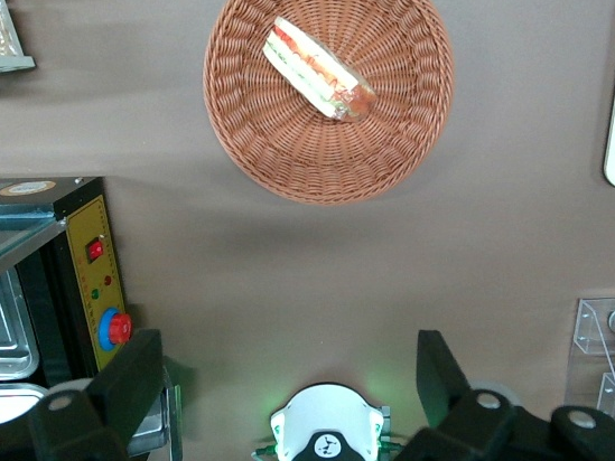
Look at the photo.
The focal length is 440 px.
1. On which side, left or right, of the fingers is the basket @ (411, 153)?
Right, no doubt.
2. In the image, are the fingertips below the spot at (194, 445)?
No.
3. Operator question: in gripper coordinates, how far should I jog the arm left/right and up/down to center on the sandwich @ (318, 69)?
You'd move 0.007 m right and 0.136 m up.
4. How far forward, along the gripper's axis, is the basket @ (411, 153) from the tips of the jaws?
0.390 m in the pointing direction.
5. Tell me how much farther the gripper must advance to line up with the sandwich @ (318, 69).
0.320 m from the fingertips.
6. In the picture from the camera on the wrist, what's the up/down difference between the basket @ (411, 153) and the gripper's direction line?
Moving 0.044 m up aligns it.
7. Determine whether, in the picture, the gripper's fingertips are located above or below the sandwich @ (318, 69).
The gripper's fingertips appear below the sandwich @ (318, 69) in the picture.
